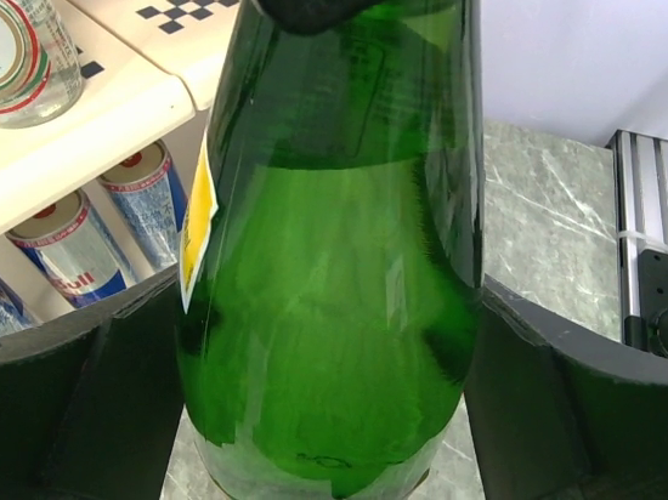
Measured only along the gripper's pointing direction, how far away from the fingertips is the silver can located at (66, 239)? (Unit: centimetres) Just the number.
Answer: 9.5
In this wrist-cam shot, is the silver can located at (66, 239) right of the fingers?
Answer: No
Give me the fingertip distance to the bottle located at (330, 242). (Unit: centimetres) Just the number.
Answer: 7.5
